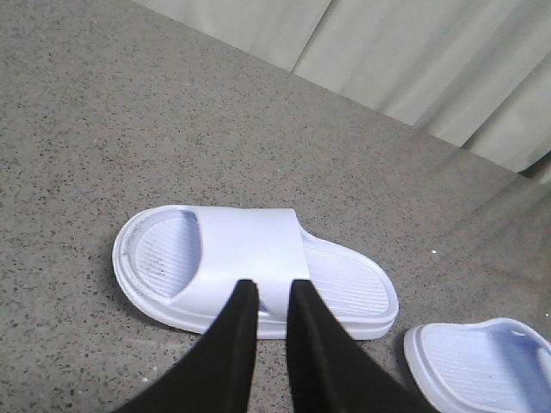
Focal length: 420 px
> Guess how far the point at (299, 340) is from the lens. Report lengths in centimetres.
~8.7 centimetres
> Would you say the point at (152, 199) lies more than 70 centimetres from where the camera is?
no
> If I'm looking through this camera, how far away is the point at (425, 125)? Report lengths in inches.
~30.9 inches
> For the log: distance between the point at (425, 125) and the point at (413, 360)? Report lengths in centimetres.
~53.9 centimetres
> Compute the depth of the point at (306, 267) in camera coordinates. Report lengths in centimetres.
~29.0 centimetres
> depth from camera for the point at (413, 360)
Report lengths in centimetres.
~33.9 centimetres
